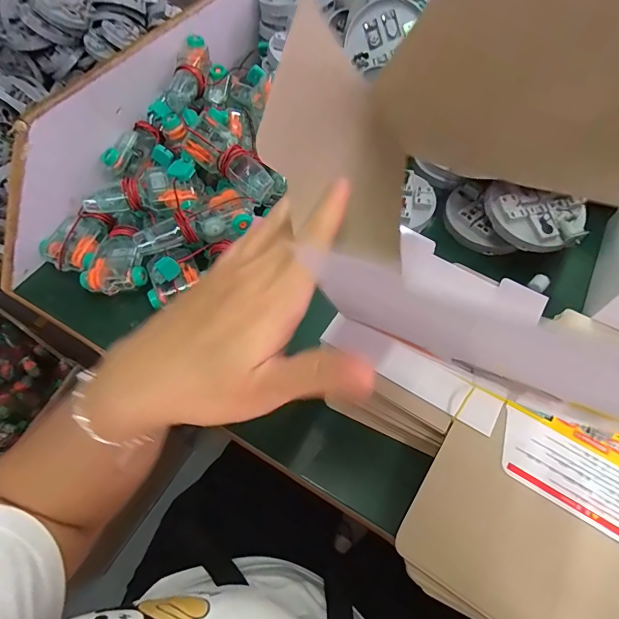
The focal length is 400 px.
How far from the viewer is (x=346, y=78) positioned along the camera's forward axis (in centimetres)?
20.8

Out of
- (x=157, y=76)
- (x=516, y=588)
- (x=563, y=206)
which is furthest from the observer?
(x=157, y=76)

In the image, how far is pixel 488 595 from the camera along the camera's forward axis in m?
0.302

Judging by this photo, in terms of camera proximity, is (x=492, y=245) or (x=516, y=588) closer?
(x=516, y=588)

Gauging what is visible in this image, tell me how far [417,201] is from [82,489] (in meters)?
0.433

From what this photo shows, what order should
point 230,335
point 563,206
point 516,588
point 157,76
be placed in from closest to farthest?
point 230,335 → point 516,588 → point 563,206 → point 157,76

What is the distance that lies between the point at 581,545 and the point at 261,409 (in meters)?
0.276

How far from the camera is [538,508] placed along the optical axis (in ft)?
1.025

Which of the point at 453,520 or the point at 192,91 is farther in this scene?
the point at 192,91

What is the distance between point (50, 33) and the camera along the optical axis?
2.682 ft

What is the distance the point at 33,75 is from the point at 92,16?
201 millimetres

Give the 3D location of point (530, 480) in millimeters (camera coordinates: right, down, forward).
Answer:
(177, 137, 321)

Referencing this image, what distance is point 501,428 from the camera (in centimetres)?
33.8

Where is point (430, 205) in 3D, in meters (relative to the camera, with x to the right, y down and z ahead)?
(0.148, -0.127, 0.489)

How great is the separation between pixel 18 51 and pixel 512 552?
119.9 centimetres

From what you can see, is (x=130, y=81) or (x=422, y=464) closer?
(x=422, y=464)

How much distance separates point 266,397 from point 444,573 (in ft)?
0.782

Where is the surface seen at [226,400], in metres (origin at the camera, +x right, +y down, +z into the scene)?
(-0.040, 0.043, 0.192)

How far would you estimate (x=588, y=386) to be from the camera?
17.4 centimetres

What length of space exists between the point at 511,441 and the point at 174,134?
47.0 cm

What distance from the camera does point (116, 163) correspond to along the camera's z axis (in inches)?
18.23

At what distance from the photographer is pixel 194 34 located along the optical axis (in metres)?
0.495

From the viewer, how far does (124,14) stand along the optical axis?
2.906 feet
